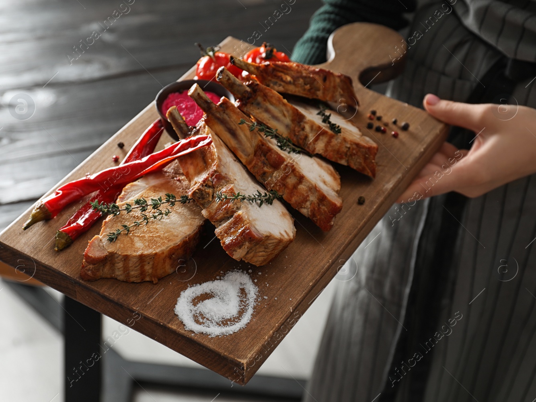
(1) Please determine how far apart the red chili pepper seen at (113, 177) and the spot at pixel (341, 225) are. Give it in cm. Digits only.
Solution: 18.1
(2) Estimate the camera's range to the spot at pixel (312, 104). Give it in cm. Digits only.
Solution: 75.1
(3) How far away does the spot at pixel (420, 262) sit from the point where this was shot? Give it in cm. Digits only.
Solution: 82.3
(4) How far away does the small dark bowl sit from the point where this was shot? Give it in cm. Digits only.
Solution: 71.3
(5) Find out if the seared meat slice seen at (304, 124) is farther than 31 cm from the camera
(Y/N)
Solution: Y.
